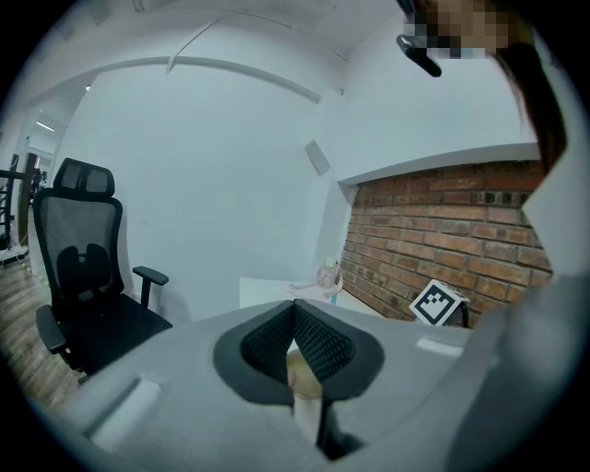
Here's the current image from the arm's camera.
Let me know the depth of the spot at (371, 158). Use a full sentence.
The camera is separated from the spot at (371, 158) by 0.597m.
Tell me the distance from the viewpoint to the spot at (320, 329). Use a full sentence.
The z-distance from the camera to the spot at (320, 329) is 0.072m.
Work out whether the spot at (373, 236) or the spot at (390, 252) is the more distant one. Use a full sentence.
When the spot at (373, 236) and the spot at (390, 252) are compared by camera distance, the farther is the spot at (373, 236).
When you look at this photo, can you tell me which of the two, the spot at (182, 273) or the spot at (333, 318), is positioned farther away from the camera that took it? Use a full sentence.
Between the spot at (182, 273) and the spot at (333, 318), the one lying at greater depth is the spot at (182, 273).
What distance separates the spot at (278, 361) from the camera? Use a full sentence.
From the lens, the spot at (278, 361) is about 0.080m away.
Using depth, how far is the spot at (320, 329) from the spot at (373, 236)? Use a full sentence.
Measured in 3D, the distance from the spot at (320, 329) to the spot at (373, 236) is 0.758m.
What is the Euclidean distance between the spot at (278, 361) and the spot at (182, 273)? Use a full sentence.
The straight-line distance between the spot at (278, 361) and the spot at (182, 273) is 0.921m.
